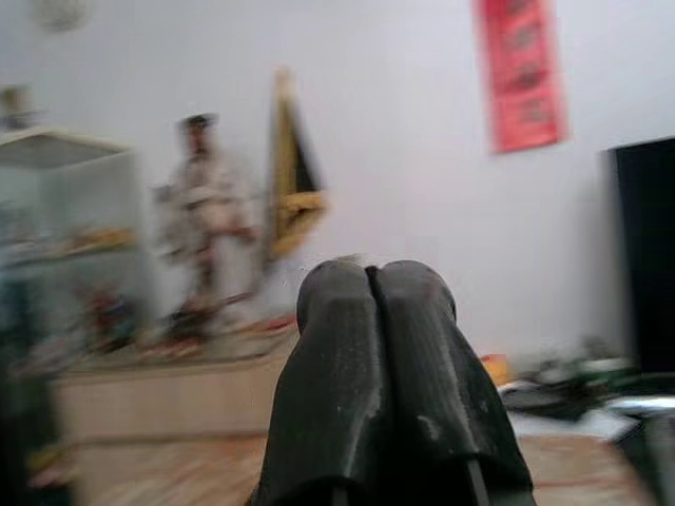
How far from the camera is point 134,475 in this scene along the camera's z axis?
77.4cm

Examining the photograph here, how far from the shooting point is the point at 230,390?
2.838 feet

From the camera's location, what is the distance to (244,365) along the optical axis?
85.6 centimetres

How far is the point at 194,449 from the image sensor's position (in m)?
0.818

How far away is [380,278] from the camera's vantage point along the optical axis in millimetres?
86

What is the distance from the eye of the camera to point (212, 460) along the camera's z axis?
0.785 m

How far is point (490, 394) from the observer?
7.1 cm
